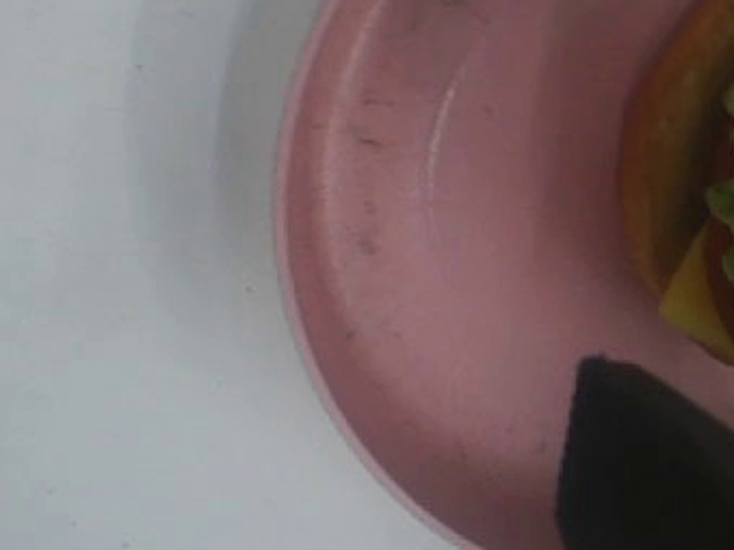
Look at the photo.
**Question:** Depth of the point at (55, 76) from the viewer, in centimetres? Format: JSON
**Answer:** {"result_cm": 24}

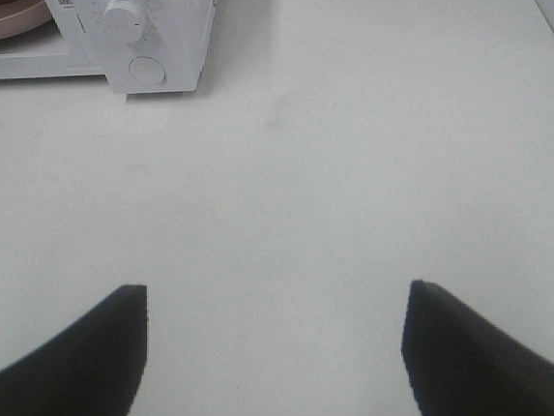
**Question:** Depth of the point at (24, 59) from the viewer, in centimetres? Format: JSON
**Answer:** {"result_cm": 47}

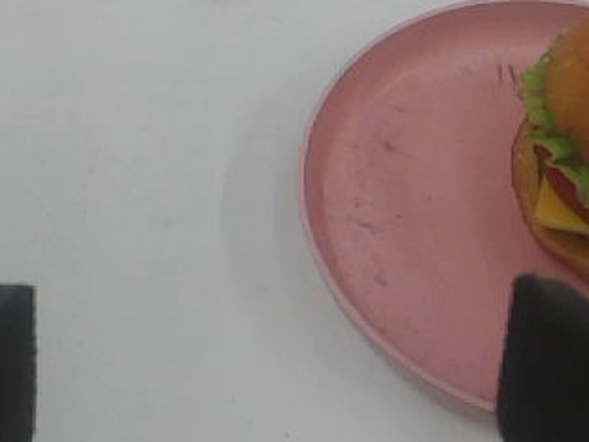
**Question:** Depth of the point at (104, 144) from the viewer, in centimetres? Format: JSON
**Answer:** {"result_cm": 43}

